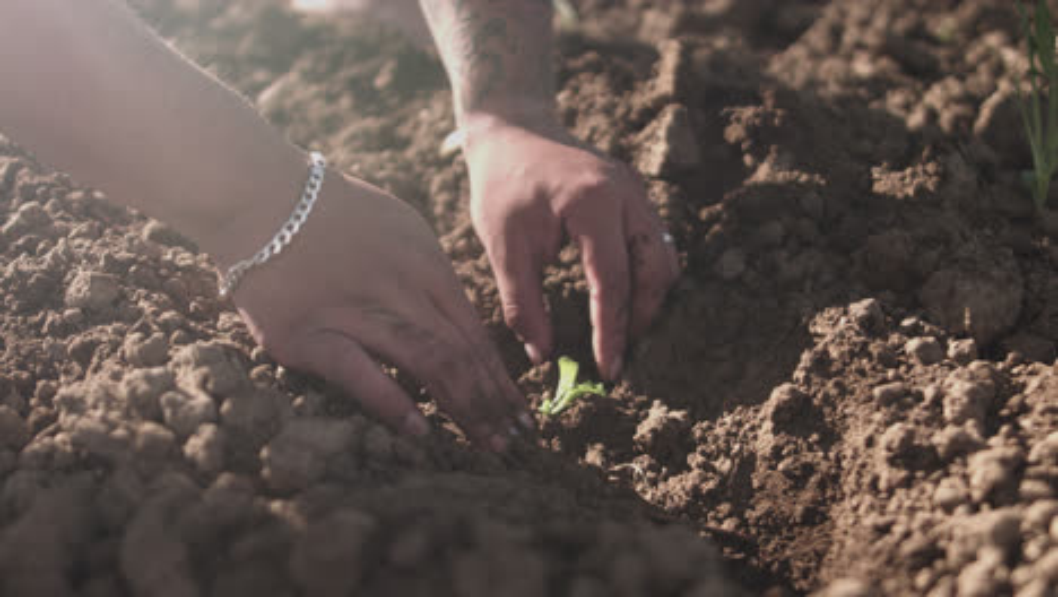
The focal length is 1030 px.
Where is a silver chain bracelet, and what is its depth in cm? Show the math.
Location: (283, 231)
Endpoints: (224, 297), (326, 161)
Apparent span = √((326 − 224)² + (297 − 161)²) = 170 px
Physical span ≈ 6.8 cm
Distance from the camera = focal length × physical span ÷ apparent span = 1030 × 6.8 ÷ 170 = 41.2 cm
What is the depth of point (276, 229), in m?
0.412
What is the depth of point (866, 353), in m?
0.418
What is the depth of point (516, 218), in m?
0.445
